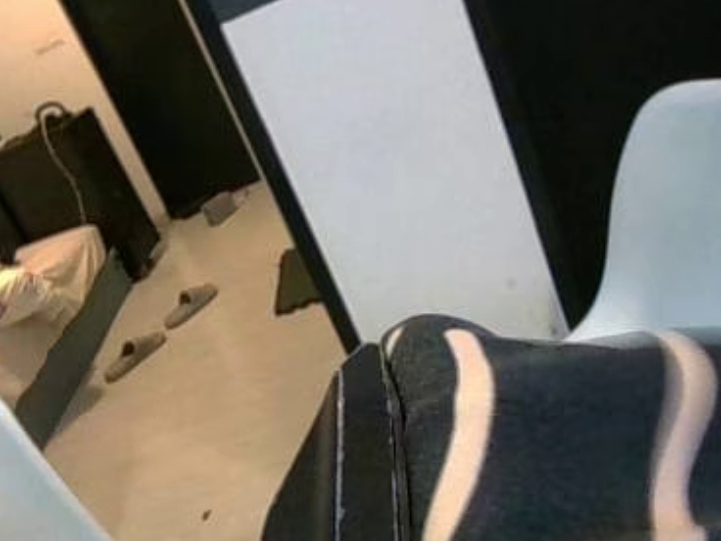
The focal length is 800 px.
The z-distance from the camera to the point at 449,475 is 7.5 centimetres.
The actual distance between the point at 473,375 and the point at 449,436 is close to 0.9 centimetres.
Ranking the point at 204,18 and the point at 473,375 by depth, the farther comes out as the point at 204,18.
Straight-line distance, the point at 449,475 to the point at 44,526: 90.5 centimetres.
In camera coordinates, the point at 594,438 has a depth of 7.7 centimetres.
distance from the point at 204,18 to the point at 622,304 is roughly 68.0 centimetres
